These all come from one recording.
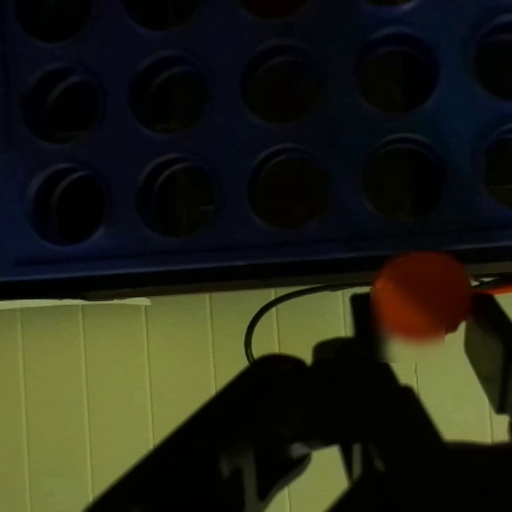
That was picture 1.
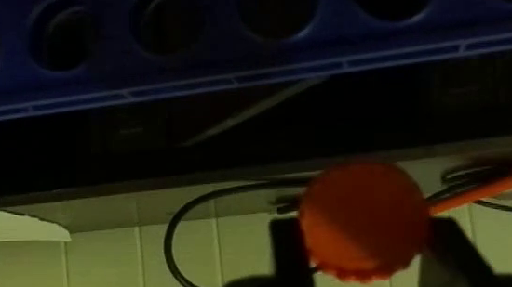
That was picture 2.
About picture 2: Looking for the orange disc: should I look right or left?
Right.
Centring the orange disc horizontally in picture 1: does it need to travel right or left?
Left.
